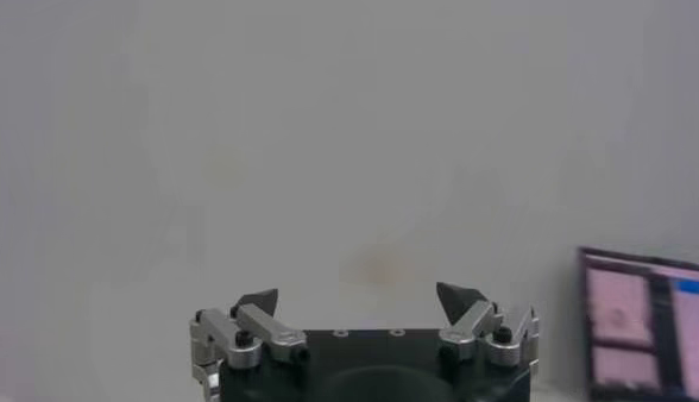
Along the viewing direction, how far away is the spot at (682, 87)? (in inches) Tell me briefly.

30.8 inches from the camera.

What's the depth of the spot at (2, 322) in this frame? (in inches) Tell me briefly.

Maybe 24.1 inches.

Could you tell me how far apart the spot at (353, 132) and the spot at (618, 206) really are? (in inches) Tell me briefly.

20.3 inches or so.

